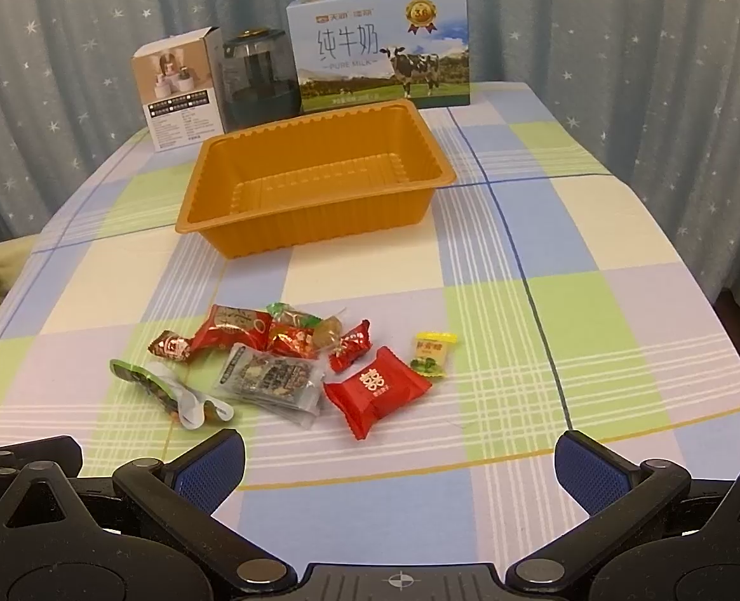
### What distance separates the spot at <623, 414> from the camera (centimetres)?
It's 29.0cm away.

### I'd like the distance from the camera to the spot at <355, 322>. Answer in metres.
Roughly 0.394m.

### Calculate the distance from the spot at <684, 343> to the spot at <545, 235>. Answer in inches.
About 7.0in apart.

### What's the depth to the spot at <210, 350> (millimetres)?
Around 388mm.

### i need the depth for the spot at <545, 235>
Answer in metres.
0.448m or so.

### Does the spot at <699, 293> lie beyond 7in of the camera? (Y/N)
Y

